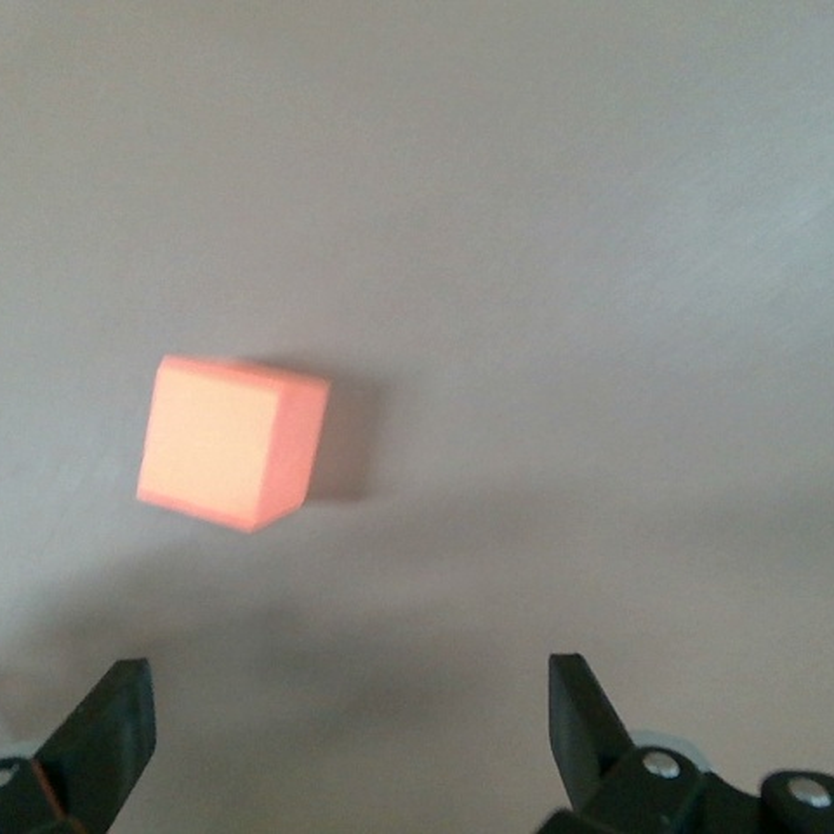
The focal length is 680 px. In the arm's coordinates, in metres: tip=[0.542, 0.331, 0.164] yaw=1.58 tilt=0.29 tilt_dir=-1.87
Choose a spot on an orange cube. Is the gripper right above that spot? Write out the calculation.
Orange cube: at (231, 435)
Where the gripper would land: (465, 532)
Offset right in the image ≈ -0.087 m
Offset up in the image ≈ 0.051 m
Image right, in the arm's axes = (cos(yaw), sin(yaw)) = (cos(1.58), sin(1.58)) = (-0.009, 1.000)
Image up, in the arm's axes = (-sin(yaw), cos(yaw)) = (-1.000, -0.009)
Move = offset right · image right + offset up · image up = -0.087 · (-0.009, 1.000) + 0.051 · (-1.000, -0.009) = (-0.050, -0.087) m
Goal = tip + move = (0.542, 0.331) + (-0.050, -0.087) = (0.492, 0.244) m
Length of the move = √((-0.050)² + (-0.087)²) = 0.100 m
Lined up (within 0.02 m)? 0.100 ≥ 0.02, so no
